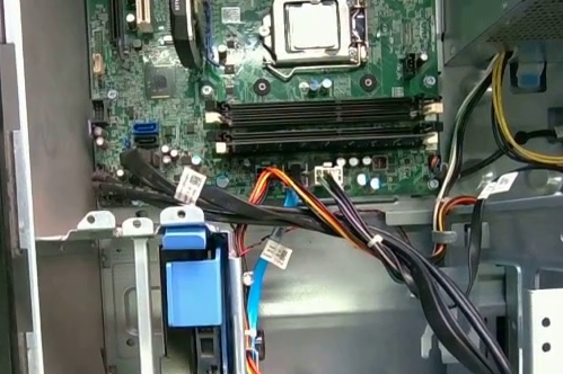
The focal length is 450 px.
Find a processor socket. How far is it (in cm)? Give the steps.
Location: (308, 28)
Edge pixels: (260, 32), (351, 29)
Apparent size = √((351 - 260)² + (32 - 29)²) = 91 px
Real size ≈ 6.3 cm
Depth = focal length × real size / apparent size = 450 × 6.3 / 91 = 31.2 cm
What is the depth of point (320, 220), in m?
0.268
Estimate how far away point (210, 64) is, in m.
0.312
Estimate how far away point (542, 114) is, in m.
0.324
